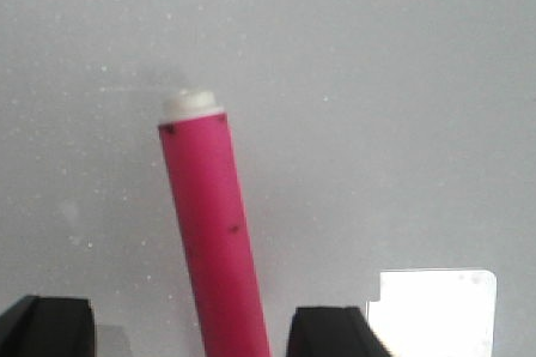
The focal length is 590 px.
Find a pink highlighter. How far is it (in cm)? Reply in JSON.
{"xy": [194, 133], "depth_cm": 12.4}
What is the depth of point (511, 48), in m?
0.14
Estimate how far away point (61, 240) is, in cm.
14.4
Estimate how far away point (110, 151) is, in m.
0.14
